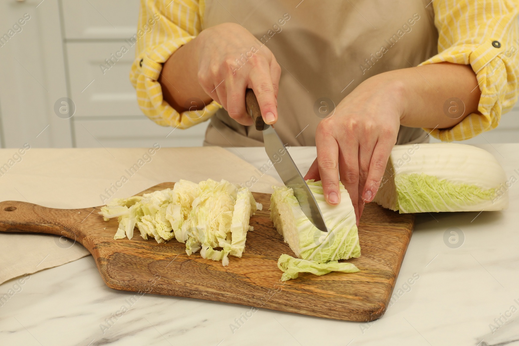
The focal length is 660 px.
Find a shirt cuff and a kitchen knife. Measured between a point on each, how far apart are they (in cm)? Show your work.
Shirt cuff: at (485, 83), depth: about 88.2 cm
Kitchen knife: at (284, 163), depth: about 74.7 cm
Difference in the image plane: about 29.5 cm
Depth difference = 88.2 - 74.7 = 13.5 cm
Straight-line distance = sqrt(difference in the image plane^2 + depth difference^2) = sqrt(29.5^2 + 13.5^2) = 32.4 cm
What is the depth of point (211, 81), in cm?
83.2
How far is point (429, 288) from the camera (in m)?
0.67
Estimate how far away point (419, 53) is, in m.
1.05
